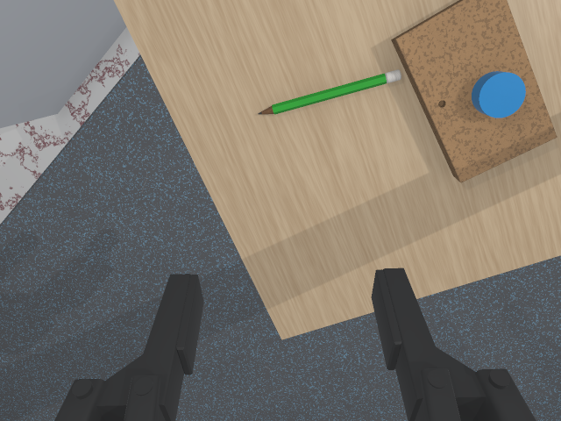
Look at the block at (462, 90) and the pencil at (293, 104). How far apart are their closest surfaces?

4 mm.

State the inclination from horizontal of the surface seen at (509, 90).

0 degrees.

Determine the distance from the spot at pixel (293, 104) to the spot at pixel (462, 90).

133 mm.

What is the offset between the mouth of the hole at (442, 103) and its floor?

7 mm.

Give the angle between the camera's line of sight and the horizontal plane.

69 degrees.

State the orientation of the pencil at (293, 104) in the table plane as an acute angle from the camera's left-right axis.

16 degrees.

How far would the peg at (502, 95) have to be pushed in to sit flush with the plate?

17 mm.

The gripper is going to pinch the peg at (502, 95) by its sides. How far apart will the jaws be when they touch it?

33 mm.

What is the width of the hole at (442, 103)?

6 mm.

